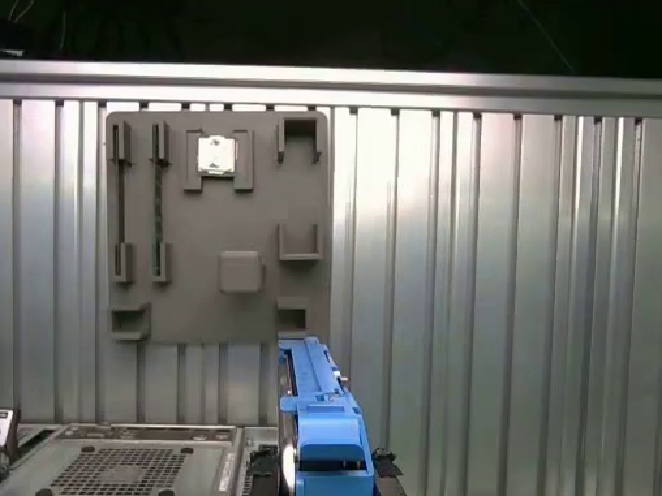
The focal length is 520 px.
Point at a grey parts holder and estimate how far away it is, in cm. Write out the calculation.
Pixel: (219, 195)
Opposite edges: (218, 113), (218, 341)
Apparent size = 341 − 113 = 228 px
Real size ≈ 21.2 cm
Depth = focal length × real size / apparent size = 520 × 21.2 / 228 = 48.4 cm
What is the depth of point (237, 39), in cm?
124.2
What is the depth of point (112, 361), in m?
0.492
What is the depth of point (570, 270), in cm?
49.7
